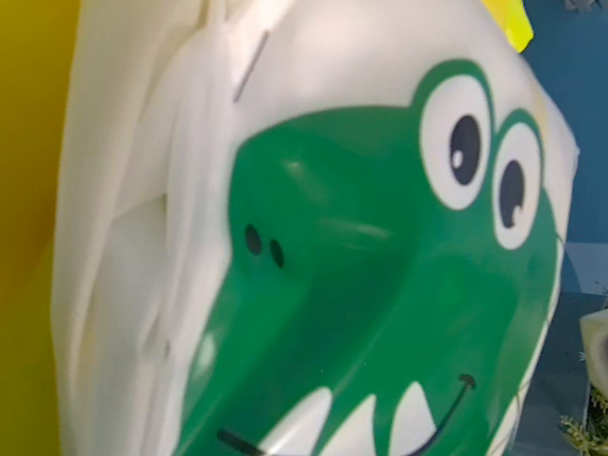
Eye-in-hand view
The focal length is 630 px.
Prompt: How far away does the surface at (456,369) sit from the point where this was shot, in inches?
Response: I'd estimate 6.6 in.

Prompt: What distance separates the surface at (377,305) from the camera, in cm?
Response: That's 12.7 cm.

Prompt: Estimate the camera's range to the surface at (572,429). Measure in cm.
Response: Looks like 48.7 cm.

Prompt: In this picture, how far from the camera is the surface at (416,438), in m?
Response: About 0.162 m.

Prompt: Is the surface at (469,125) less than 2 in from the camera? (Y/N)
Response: N

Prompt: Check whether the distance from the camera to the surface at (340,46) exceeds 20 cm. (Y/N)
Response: N

